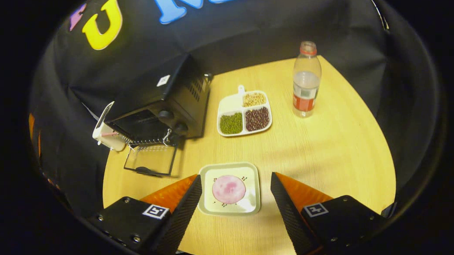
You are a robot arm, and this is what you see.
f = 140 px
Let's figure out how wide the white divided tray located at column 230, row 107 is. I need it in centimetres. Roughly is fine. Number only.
16
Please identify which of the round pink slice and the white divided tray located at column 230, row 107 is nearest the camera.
round pink slice
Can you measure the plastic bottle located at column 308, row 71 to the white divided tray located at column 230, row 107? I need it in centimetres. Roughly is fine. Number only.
27
